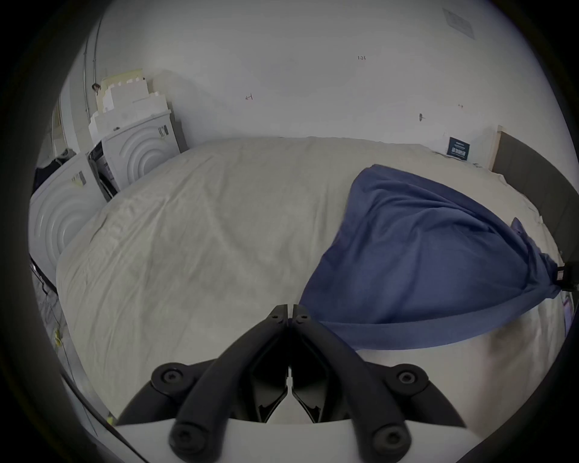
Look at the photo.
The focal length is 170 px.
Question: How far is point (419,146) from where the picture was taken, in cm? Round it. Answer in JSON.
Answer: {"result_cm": 68}

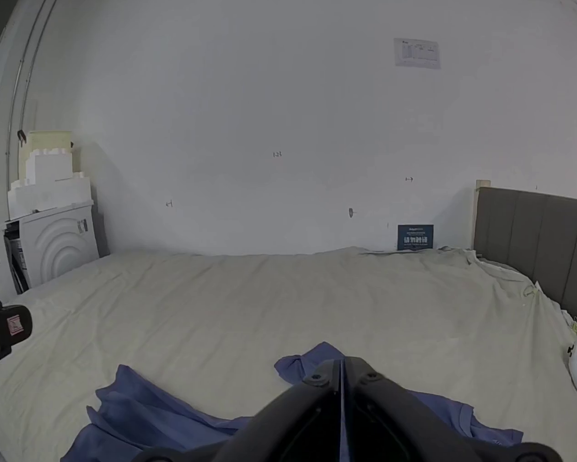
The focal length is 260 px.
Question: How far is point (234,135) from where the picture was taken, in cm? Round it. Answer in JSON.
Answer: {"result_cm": 123}

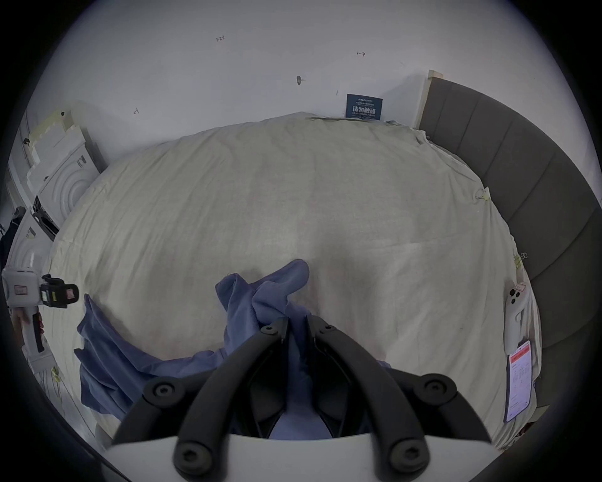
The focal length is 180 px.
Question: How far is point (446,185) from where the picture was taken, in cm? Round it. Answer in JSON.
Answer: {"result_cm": 33}

